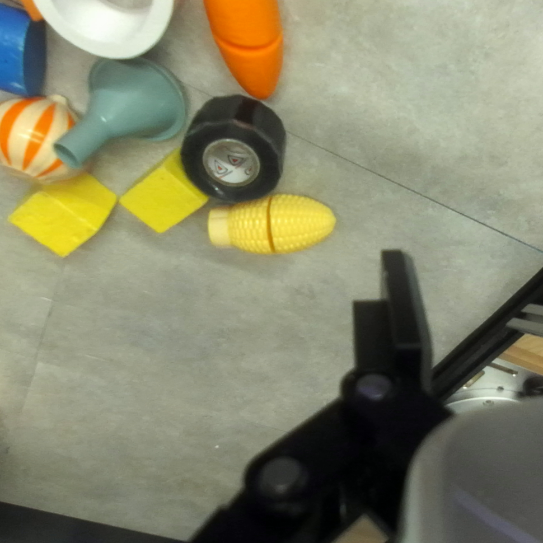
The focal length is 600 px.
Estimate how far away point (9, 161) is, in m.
0.316
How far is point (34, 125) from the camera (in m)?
0.310
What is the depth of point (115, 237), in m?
0.415
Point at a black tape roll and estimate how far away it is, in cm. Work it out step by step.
Position in the image: (235, 135)
Opposite edges: (186, 132), (282, 164)
Apparent span = √((282 − 186)² + (164 − 132)²) = 101 px
Actual span ≈ 5.4 cm
Distance = focal length × actual span ÷ apparent span = 600 × 5.4 ÷ 101 = 32.1 cm
